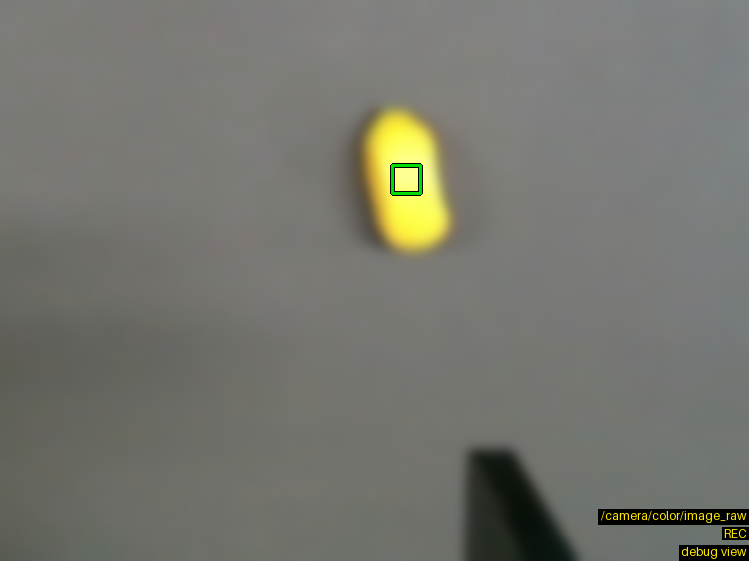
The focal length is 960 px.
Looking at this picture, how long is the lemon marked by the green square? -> 8.7 centimetres.
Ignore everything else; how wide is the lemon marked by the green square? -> 4.3 centimetres.
